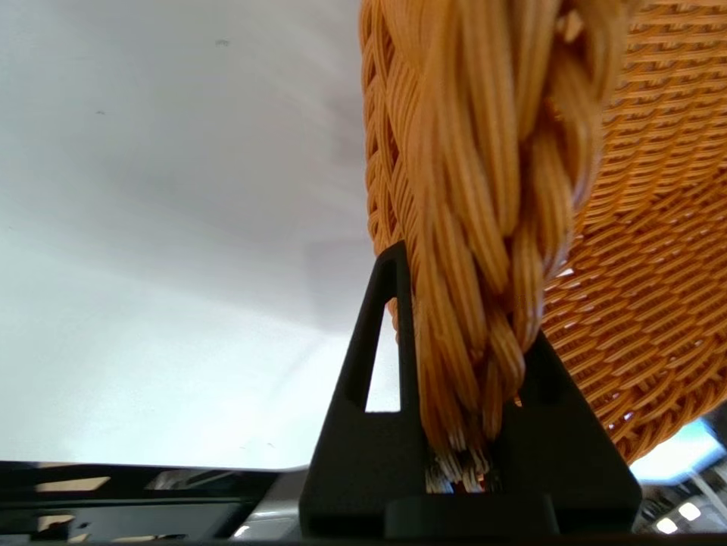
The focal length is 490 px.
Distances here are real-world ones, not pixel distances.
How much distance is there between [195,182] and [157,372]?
10.4 centimetres

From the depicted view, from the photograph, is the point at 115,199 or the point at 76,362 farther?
the point at 76,362

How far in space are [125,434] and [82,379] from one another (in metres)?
0.05

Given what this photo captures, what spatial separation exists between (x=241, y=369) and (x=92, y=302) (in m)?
0.08

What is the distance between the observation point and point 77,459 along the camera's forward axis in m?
0.26

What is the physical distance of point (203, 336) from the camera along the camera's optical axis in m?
0.24

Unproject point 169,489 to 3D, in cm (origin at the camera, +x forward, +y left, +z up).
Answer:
(33.4, 12.9, -14.4)

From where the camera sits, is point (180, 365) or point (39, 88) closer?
point (39, 88)

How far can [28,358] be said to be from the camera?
21.2 cm

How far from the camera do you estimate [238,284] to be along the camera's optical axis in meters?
0.23

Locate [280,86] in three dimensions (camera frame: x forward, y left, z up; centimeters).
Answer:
(17.6, 2.9, 6.6)

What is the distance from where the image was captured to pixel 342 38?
17.3 cm

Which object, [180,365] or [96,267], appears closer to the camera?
[96,267]

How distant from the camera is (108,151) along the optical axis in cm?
17.1

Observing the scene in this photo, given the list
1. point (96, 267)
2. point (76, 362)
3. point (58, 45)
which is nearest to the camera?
point (58, 45)

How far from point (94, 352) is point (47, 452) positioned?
7.1 cm

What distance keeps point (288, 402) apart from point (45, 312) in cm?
13.8

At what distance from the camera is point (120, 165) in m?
0.18

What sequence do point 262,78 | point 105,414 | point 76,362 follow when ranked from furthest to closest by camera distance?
point 105,414, point 76,362, point 262,78

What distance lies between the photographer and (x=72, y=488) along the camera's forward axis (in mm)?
295

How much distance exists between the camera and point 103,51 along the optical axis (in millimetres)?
153

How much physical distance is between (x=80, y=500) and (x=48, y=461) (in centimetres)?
6.7

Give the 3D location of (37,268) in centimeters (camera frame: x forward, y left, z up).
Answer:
(18.9, 11.9, 0.2)
